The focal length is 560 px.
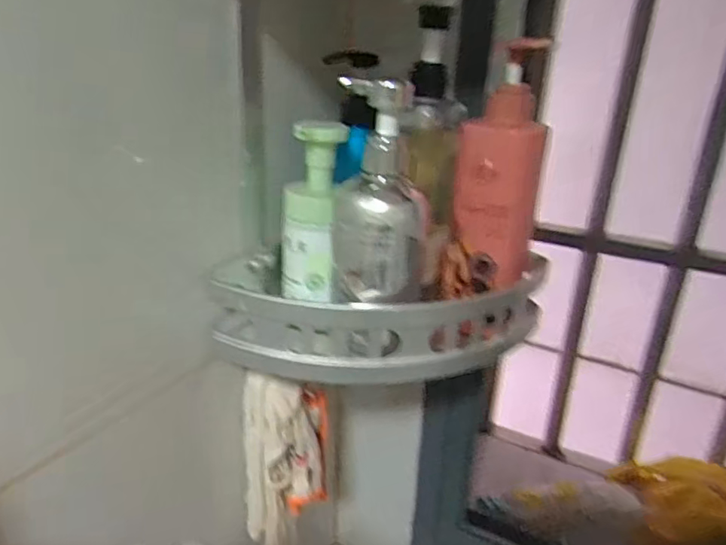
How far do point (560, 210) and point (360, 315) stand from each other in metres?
0.485

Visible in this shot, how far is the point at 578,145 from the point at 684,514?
1.609 feet

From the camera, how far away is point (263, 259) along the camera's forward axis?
18.74 inches

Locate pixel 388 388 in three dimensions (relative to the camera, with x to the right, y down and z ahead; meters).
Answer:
(0.030, 0.136, 0.659)

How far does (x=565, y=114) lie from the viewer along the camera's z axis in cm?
76.3

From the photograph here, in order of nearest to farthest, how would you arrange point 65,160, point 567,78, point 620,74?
point 65,160 < point 620,74 < point 567,78

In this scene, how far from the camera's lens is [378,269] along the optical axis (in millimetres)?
406

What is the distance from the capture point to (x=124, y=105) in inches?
19.50

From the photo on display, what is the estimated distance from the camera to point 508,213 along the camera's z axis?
440 mm

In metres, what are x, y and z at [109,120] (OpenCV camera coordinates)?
(-0.222, -0.133, 0.493)

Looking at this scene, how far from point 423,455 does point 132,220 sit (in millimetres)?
416

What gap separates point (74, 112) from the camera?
19.03 inches

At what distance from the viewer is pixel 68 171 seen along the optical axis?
481mm

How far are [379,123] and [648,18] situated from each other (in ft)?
1.419

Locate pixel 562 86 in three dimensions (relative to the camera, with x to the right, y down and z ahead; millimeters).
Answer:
(268, -250, 753)

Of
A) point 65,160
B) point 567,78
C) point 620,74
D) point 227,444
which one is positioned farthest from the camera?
point 567,78

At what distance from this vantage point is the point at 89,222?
1.587 feet

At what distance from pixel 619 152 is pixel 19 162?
2.133 feet

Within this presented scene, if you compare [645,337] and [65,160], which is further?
[645,337]

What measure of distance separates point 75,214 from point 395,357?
298 millimetres

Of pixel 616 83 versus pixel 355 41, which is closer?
pixel 355 41

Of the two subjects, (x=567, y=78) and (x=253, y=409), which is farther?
(x=567, y=78)

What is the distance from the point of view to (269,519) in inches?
21.40
